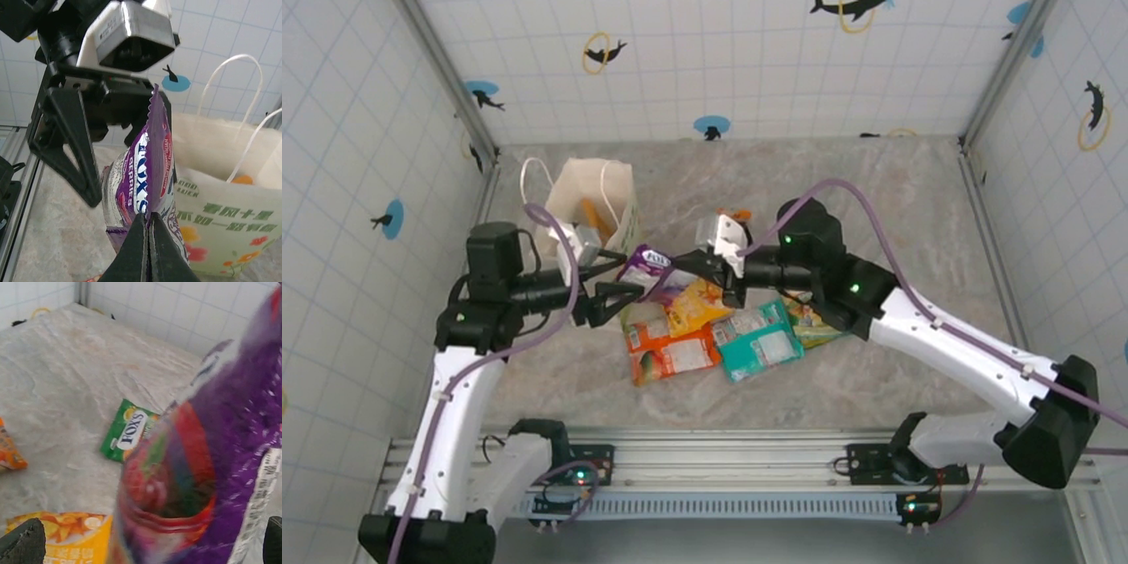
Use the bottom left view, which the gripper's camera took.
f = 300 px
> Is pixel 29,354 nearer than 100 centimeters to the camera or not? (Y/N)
Y
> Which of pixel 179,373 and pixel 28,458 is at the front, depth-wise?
pixel 28,458
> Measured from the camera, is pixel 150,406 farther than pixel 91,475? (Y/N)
Y
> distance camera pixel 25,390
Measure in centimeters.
57.4 centimeters
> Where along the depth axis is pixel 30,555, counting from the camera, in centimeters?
8.6 centimeters
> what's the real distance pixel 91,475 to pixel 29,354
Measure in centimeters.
34.9 centimeters
